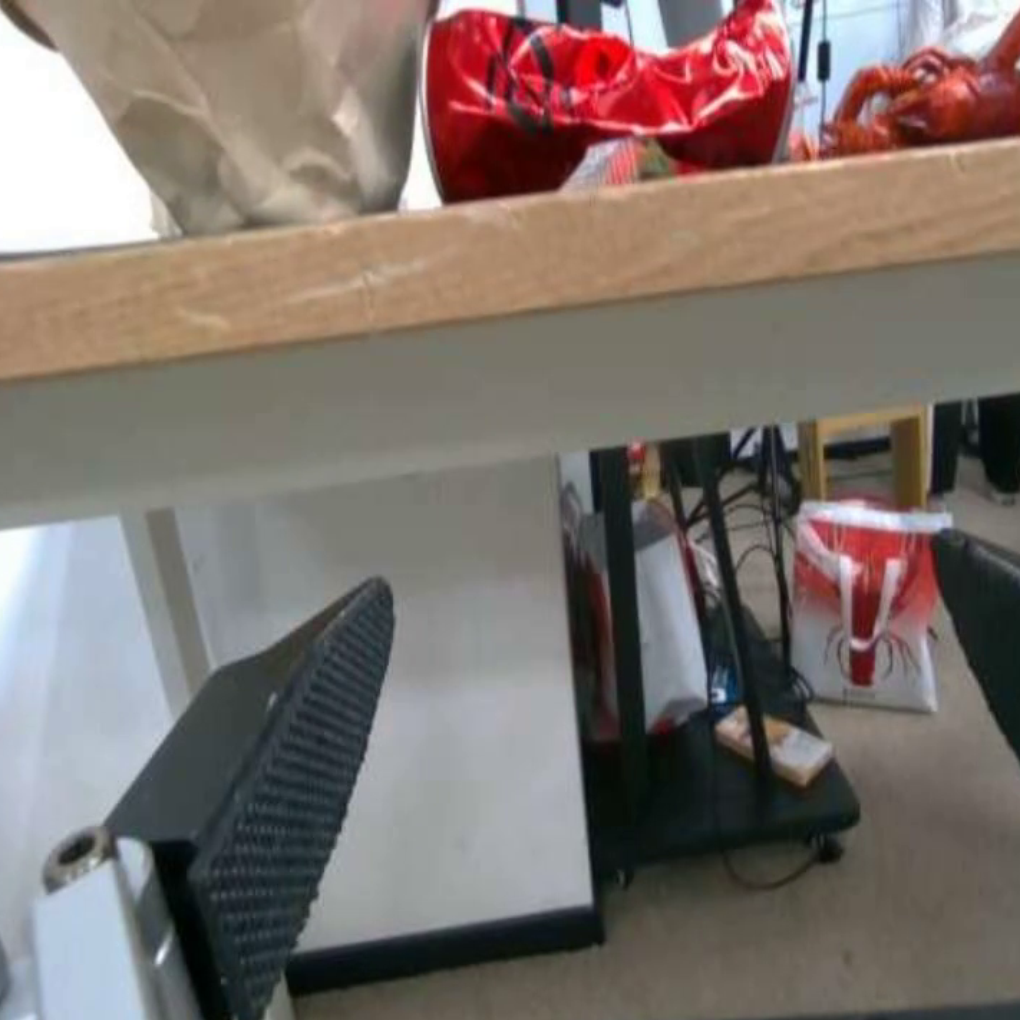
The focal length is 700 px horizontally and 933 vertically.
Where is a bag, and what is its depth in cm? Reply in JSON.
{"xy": [865, 593], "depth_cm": 134.8}
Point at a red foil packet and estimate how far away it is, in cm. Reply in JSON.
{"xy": [521, 95], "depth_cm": 23.5}
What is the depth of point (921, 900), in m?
1.007
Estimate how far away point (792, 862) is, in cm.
108.9
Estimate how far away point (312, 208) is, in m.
0.226
